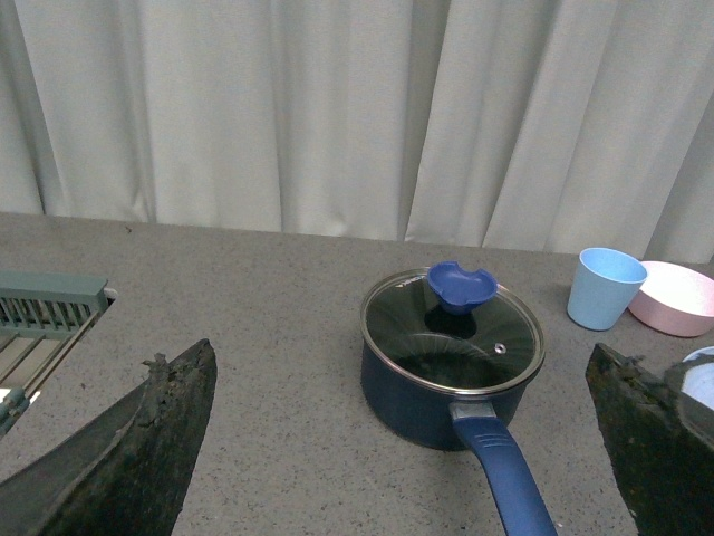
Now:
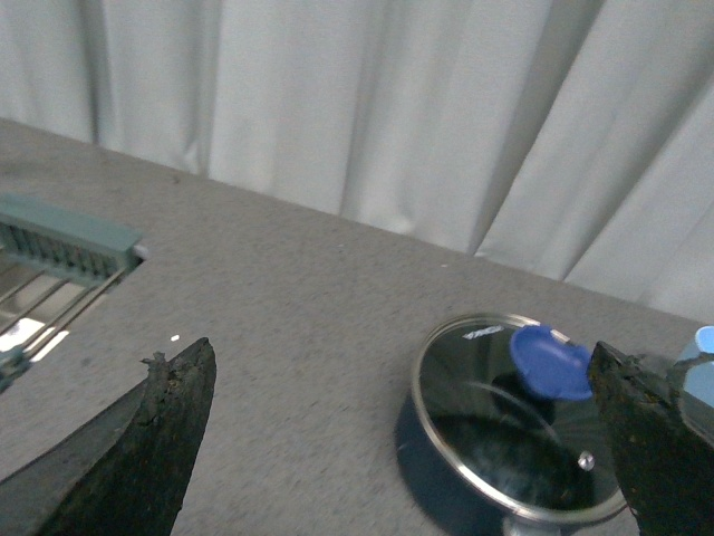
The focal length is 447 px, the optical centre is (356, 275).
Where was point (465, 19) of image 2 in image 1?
[348, 49]
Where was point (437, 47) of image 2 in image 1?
[331, 74]
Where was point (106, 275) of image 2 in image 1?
[79, 324]
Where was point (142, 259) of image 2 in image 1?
[112, 299]
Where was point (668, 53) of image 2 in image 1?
[506, 49]
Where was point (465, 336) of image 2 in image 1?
[397, 286]
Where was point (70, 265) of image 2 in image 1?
[43, 323]
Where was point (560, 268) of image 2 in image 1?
[476, 236]
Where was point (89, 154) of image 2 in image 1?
[41, 223]
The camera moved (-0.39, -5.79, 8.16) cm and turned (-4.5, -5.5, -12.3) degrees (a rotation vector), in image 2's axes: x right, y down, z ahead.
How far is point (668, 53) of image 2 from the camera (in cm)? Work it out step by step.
In image 1: (506, 49)
Lens distortion: small
Without the rotation = (506, 49) rotated by (4.5, 5.5, 12.3) degrees = (616, 38)
Parallax in x = 616 - 668 = -52 px
Pixels from centre = 616 - 356 = 260 px
Depth = (focal length * move right - pixels from centre * move ahead) / parallax = (447 * (-0.39) - 260 * 8.16) / (-52) = (-174.33 - 2121.6) / (-52) = -2295.93 / (-52) = 44.2 cm
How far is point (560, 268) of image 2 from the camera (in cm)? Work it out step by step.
In image 1: (476, 236)
Lens distortion: small
Without the rotation = (476, 236) rotated by (4.5, 5.5, 12.3) degrees = (534, 231)
Parallax in y = 231 - 268 = -37 px
Pixels from centre = 231 - 275 = -44 px
Depth = (focal length * move down - pixels from centre * move ahead) / parallax = (447 * (-5.79) - (-44) * 8.16) / (-37) = (-2588.13 - (-359.04)) / (-37) = -2229.09 / (-37) = 60.2 cm
